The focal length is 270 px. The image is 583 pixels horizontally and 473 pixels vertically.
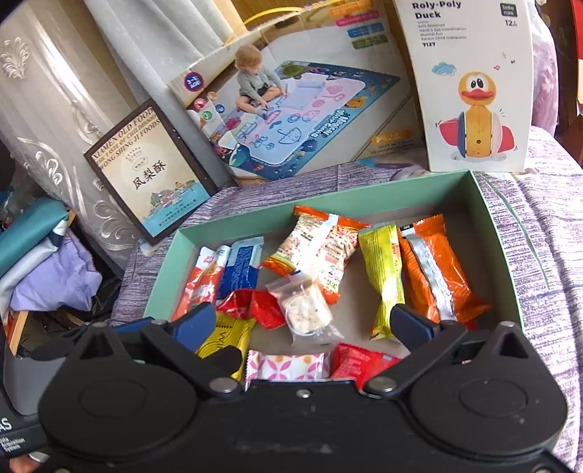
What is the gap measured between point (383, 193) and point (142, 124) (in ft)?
1.30

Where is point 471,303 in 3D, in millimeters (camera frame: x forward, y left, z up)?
(191, -142, -53)

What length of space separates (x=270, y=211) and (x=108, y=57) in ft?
1.46

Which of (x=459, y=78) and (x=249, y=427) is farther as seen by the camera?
(x=459, y=78)

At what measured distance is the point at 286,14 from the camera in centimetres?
24.7

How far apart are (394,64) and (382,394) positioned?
344 millimetres

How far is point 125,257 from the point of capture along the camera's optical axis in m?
0.52

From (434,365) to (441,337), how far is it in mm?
14

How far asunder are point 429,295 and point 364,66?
27.1 cm

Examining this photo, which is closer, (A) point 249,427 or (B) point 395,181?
(A) point 249,427

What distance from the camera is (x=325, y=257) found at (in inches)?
10.19

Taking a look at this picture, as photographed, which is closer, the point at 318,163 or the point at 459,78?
the point at 459,78

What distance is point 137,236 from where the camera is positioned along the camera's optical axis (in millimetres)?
531

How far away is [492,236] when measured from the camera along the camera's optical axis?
0.615ft

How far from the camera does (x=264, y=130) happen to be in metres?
0.37

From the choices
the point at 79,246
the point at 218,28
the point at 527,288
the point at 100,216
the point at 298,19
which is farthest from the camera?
the point at 100,216

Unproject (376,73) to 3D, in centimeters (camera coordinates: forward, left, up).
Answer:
(28.2, -9.3, 20.7)

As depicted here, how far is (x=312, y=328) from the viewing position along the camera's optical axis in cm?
23.2

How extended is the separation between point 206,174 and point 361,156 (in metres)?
0.27

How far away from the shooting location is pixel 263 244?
343mm

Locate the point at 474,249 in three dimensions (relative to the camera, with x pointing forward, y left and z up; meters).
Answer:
(0.230, -0.171, -0.010)

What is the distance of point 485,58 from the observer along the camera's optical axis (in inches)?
6.79

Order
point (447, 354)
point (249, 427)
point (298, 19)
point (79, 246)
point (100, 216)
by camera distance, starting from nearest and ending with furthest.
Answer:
point (249, 427), point (447, 354), point (298, 19), point (79, 246), point (100, 216)
